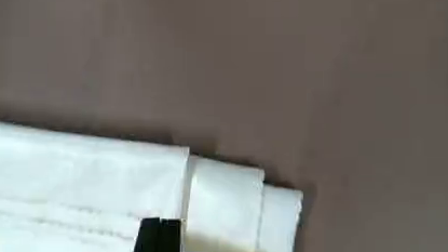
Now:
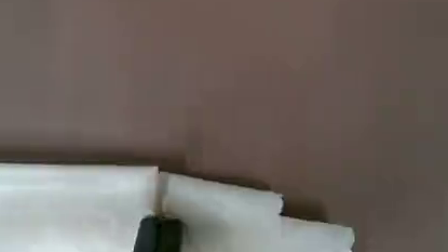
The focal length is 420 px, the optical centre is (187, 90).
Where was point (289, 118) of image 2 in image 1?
[270, 129]
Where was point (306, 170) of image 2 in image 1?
[276, 162]
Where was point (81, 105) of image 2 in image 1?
[141, 108]
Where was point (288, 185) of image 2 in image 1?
[265, 170]
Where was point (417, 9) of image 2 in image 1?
[354, 70]
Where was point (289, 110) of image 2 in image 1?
[270, 124]
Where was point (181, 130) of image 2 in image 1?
[203, 130]
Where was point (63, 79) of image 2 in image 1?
[131, 91]
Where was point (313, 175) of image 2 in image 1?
[281, 165]
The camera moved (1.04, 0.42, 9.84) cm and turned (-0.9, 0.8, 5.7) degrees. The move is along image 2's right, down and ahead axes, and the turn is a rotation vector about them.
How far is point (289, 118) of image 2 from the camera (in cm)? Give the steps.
Same point in image 1: (270, 129)
Lens distortion: small
Corrected for the turn = (270, 129) rotated by (0.9, -0.8, -5.7) degrees = (267, 114)
Parallax in x = 267 - 289 = -22 px
Pixels from centre = 267 - 187 = 80 px
Depth = (focal length * move right - pixels from centre * move ahead) / parallax = (420 * 1.04 - 80 * 9.84) / (-22) = (436.8 - 787.2) / (-22) = -350.4 / (-22) = 15.9 cm
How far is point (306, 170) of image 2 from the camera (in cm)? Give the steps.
Same point in image 1: (276, 162)
Lens distortion: small
Corrected for the turn = (276, 162) rotated by (0.9, -0.8, -5.7) degrees = (276, 146)
Parallax in x = 276 - 306 = -30 px
Pixels from centre = 276 - 187 = 89 px
Depth = (focal length * move right - pixels from centre * move ahead) / parallax = (420 * 1.04 - 89 * 9.84) / (-30) = (436.8 - 875.76) / (-30) = -438.96 / (-30) = 14.6 cm
